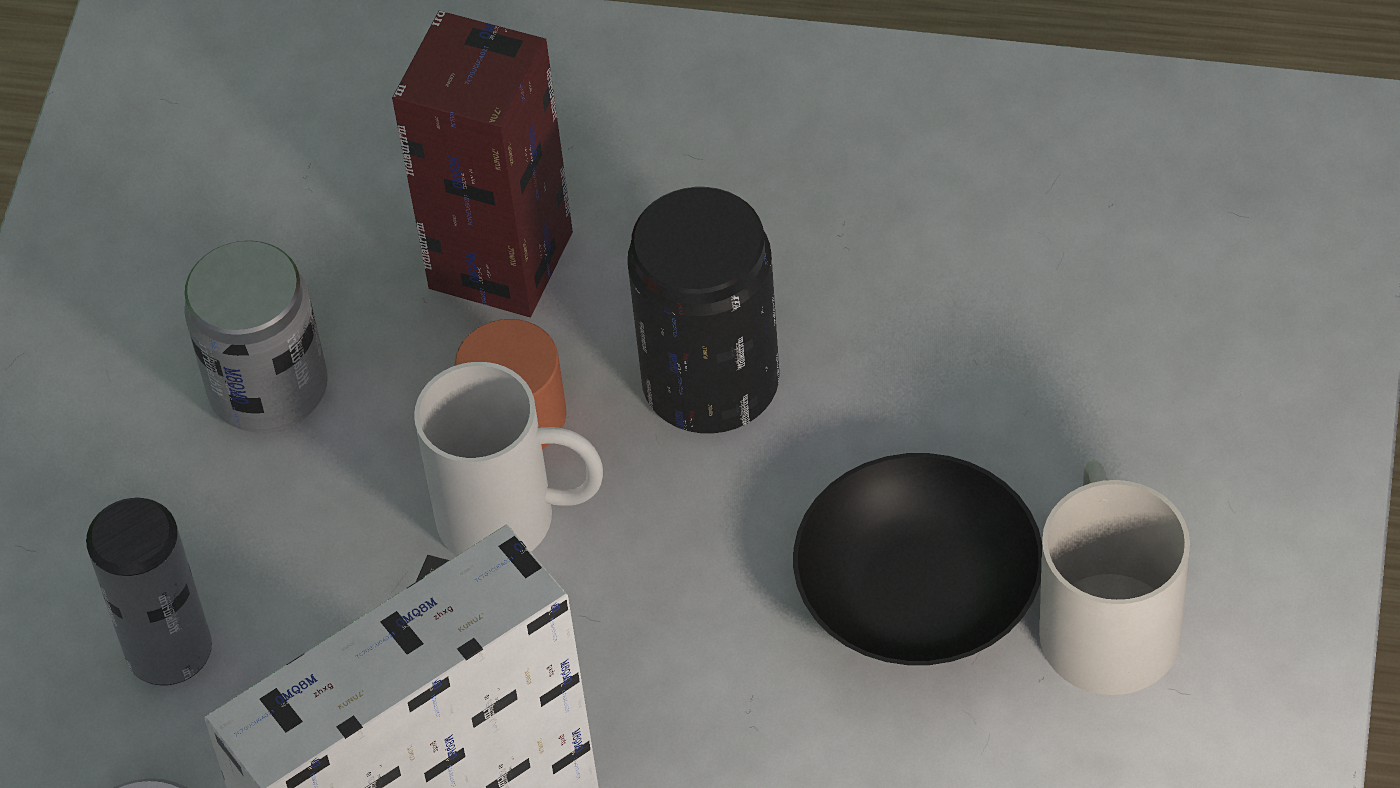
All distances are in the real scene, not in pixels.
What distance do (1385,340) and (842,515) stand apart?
36.7 cm

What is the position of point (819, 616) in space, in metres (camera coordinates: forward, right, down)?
(2.302, 0.071, 0.132)

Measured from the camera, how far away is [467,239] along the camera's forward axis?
2.430 m

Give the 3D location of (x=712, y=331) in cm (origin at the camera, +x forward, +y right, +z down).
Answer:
(232.3, 0.7, -3.7)

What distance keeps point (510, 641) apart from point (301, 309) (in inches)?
17.94

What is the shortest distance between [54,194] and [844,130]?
1.710ft

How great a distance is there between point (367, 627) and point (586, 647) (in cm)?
37.1

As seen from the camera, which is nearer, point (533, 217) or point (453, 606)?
point (453, 606)

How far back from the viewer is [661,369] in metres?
2.371

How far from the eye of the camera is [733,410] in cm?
239.7

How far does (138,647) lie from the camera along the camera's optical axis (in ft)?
7.545

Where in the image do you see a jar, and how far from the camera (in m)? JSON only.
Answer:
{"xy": [255, 336], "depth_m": 2.353}

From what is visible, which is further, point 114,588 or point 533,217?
point 533,217

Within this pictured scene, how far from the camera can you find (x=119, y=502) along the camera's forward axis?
2254 mm

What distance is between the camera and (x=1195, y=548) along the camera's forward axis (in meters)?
2.353

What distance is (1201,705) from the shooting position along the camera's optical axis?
2.291 m

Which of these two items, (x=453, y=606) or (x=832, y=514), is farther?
(x=832, y=514)

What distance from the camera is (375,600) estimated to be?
7.756 feet
